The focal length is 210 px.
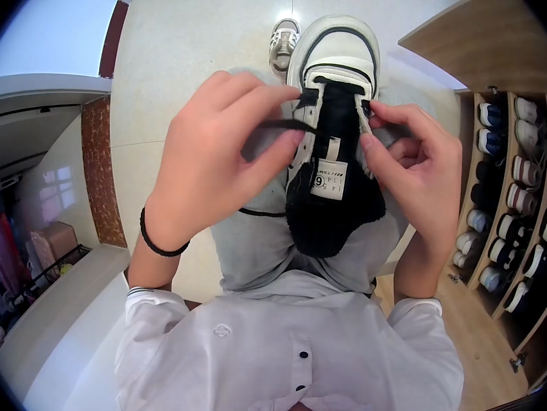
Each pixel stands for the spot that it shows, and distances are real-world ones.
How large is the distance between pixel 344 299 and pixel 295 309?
113 millimetres

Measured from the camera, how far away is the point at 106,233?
0.929 m

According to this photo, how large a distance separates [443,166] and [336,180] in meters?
0.109

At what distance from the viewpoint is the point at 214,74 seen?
132 millimetres

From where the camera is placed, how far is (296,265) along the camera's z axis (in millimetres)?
392

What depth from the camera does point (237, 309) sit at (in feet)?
0.889

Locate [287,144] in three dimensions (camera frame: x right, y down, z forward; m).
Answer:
(0.010, -0.044, 0.148)

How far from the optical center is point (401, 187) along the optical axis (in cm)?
14.2

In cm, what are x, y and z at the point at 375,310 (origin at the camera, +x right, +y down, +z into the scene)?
(16.0, 16.5, 27.5)

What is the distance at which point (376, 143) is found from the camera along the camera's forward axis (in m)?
0.149

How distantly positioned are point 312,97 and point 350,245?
208 millimetres

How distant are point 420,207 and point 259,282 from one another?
0.296 meters

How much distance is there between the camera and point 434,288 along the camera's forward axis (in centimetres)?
24.1

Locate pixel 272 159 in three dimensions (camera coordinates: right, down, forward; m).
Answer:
(-0.001, -0.032, 0.147)

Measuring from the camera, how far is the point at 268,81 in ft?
0.596

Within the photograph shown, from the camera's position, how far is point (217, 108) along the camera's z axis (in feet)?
0.376
